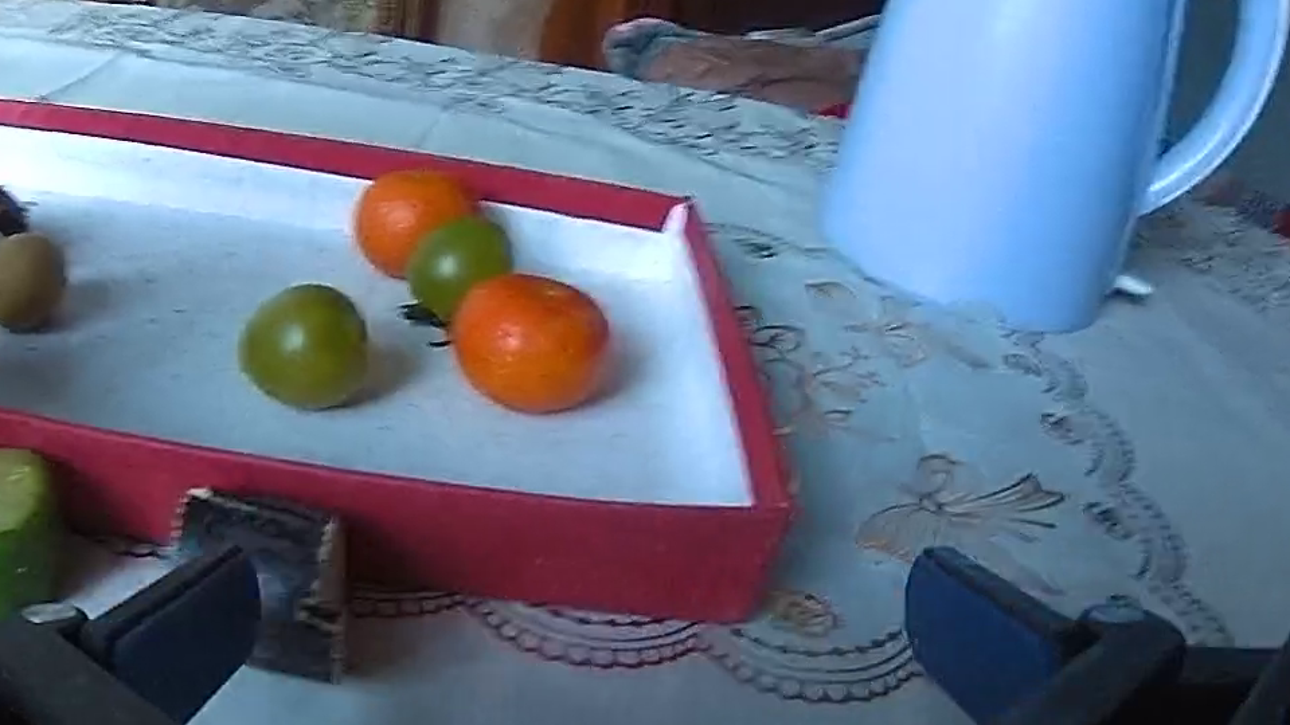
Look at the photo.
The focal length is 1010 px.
> Pulling the white electric kettle toward the side edge of the photo it's farthest from: left or right?
left
> Which would a vertical shutter slit moving right-to-left across the frame expose last, the white electric kettle or the green fruit at pixel x=301, y=348?
the green fruit
> Which way should the green fruit at pixel x=301, y=348 slide to reach the farther side edge of the photo, right or left?
right
> Is it correct to say that the white electric kettle sits nearer to the camera than the green fruit at pixel x=301, y=348?
no
> If a depth cutoff kept only the closer of the green fruit at pixel x=301, y=348 and the white electric kettle, would the green fruit at pixel x=301, y=348 be cut out?
no
